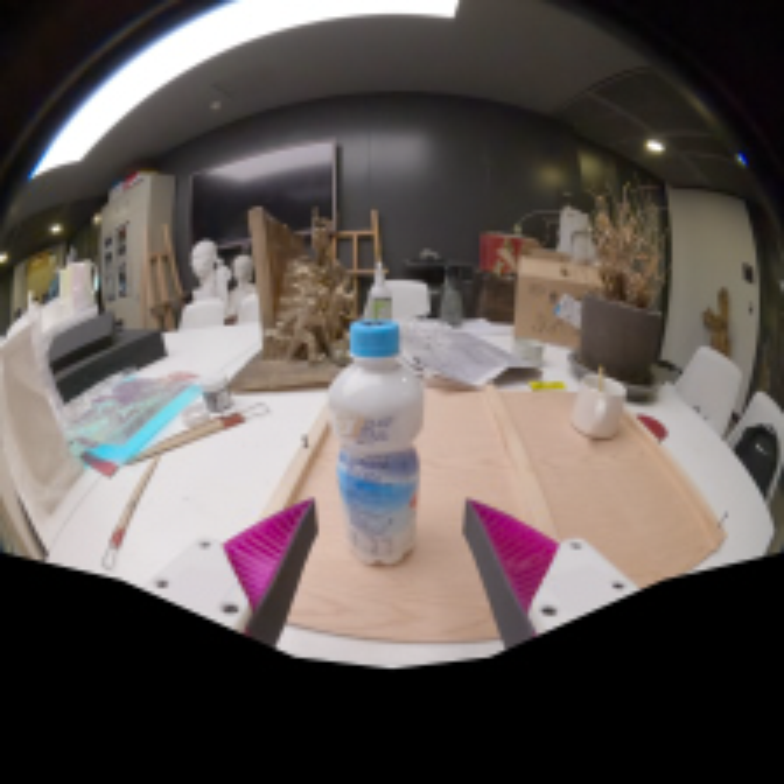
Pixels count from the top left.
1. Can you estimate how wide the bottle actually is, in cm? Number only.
4.5
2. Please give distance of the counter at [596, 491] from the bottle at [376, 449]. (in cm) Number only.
30.3
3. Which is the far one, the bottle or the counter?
counter
